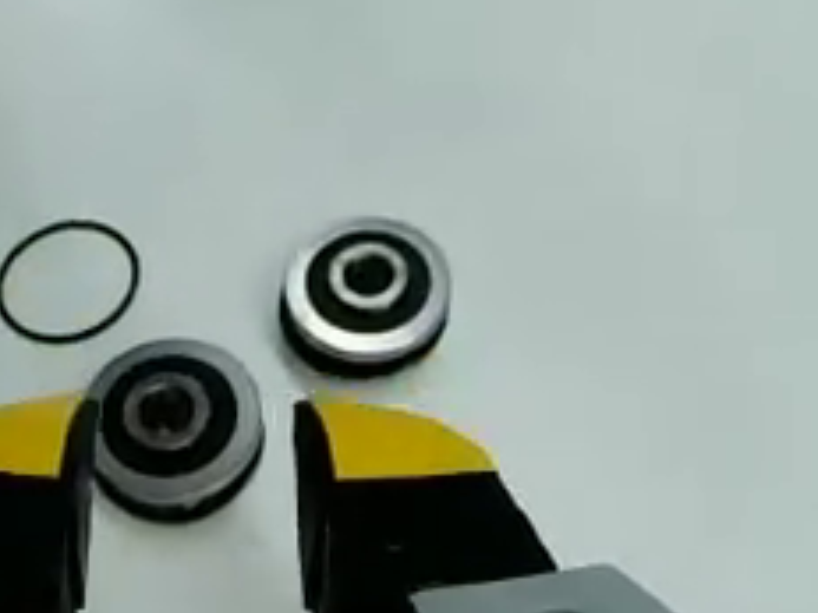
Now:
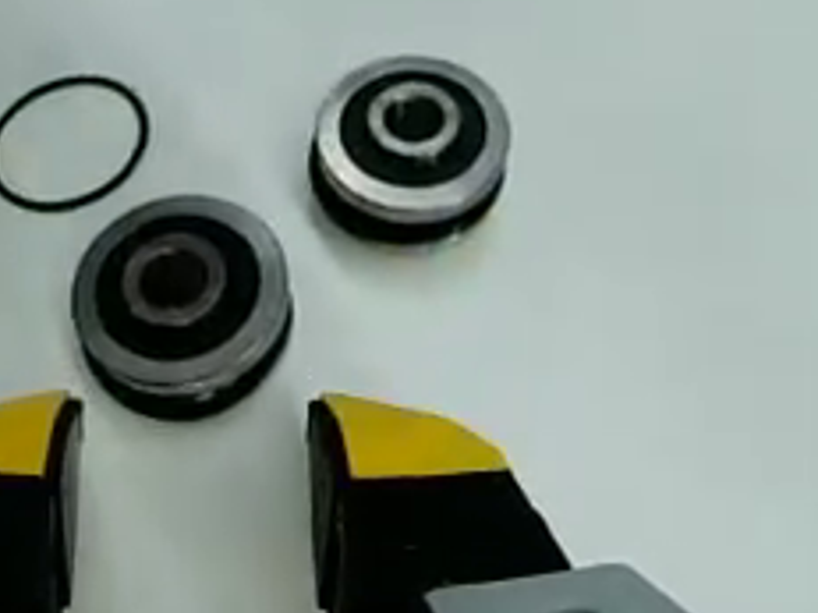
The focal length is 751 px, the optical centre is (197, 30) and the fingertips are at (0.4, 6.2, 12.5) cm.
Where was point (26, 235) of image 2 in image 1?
[34, 363]
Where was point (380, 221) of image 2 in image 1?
[341, 361]
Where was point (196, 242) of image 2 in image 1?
[184, 379]
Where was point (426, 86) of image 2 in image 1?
[379, 246]
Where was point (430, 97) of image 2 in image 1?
[382, 256]
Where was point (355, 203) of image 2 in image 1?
[319, 347]
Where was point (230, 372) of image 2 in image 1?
[214, 485]
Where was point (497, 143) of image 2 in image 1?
[440, 294]
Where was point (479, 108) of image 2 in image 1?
[425, 264]
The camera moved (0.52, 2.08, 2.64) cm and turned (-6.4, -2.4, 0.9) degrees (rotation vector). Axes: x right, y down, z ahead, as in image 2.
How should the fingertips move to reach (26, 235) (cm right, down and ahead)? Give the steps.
Same point in image 1: (34, 363)
Lens distortion: too large to triangulate
Depth ~ 17.0 cm
Right of the camera ~ -4.1 cm
Down from the camera ~ 4.9 cm
From the fingertips = (right, down, depth) - fingertips = (-4.1, 4.9, 17.0) - (0.4, 6.2, 12.5) = (-4.5, -1.3, 4.5) cm
Between the fingers? no
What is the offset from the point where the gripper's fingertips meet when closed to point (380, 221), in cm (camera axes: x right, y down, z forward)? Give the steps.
Same point in image 1: (341, 361)
Lens distortion: too large to triangulate
Depth ~ 14.4 cm
Right of the camera ~ 3.7 cm
Down from the camera ~ 3.8 cm
From the fingertips = (right, down, depth) - fingertips = (3.7, 3.8, 14.4) - (0.4, 6.2, 12.5) = (3.3, -2.4, 1.9) cm
Between the fingers? no
